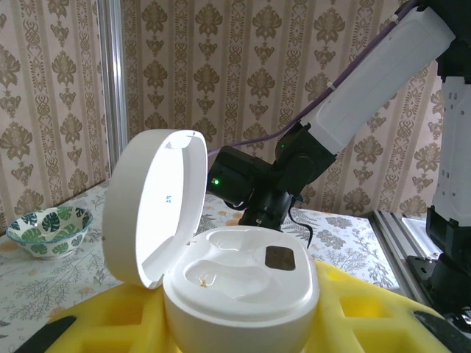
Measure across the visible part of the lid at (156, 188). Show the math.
Real size ≈ 3.7 cm
Endpoints: (137, 285), (168, 130)
Size in pixels = √((168 - 137)² + (285 - 130)²) = 158 px
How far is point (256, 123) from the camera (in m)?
0.740
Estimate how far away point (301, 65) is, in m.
0.679
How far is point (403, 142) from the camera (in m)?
0.681
